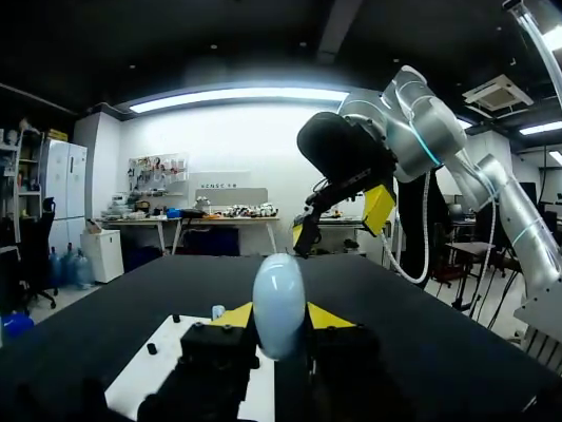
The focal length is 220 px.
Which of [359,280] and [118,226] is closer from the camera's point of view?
[359,280]

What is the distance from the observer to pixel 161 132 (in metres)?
3.142

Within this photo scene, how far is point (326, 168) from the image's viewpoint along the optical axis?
0.908ft

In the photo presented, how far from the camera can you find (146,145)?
312.7 centimetres

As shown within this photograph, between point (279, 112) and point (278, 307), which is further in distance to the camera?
point (279, 112)

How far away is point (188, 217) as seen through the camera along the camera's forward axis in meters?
2.525

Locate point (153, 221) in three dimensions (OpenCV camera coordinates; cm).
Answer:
(-161.7, 11.1, 249.1)

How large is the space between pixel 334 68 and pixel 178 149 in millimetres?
2674

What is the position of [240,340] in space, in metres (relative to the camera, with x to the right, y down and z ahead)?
(-0.016, 0.049, 0.074)

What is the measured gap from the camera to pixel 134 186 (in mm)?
3102

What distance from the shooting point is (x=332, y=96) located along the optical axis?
2.766m

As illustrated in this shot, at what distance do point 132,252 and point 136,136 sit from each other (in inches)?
80.04

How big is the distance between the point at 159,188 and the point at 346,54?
3497 millimetres

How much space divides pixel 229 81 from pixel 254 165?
131.1cm

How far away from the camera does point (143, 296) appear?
0.350m

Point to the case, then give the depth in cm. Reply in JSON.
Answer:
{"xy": [278, 309], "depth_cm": 9.7}

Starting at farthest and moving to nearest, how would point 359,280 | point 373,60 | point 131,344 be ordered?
1. point 373,60
2. point 359,280
3. point 131,344

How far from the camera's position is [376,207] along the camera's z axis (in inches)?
6.77
